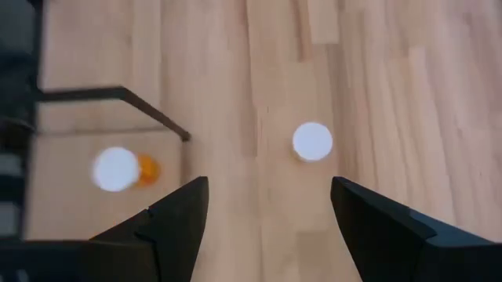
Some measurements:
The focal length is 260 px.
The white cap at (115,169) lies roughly 8 inches from the fingertips.
